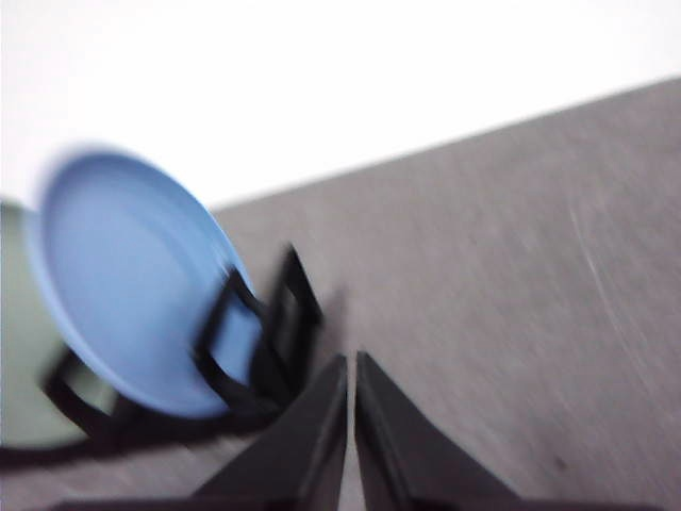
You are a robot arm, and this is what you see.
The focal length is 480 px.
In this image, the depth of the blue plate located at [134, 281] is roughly 34.7 cm.
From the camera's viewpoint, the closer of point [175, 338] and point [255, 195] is point [175, 338].
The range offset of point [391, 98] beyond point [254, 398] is 35.0 cm.
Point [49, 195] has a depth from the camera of 29.2 cm.
